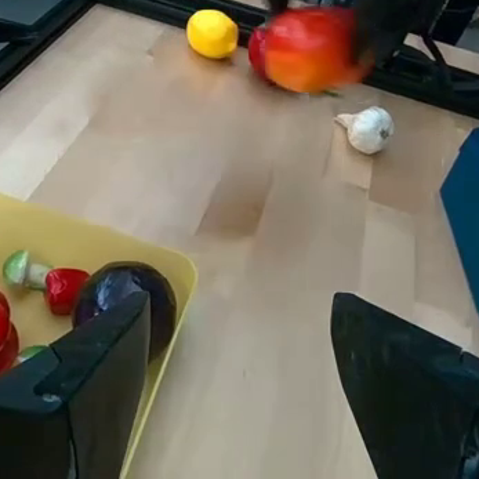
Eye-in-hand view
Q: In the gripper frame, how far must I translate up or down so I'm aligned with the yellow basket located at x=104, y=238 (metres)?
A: down by 0.060 m
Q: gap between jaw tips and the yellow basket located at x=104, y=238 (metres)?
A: 0.240 m
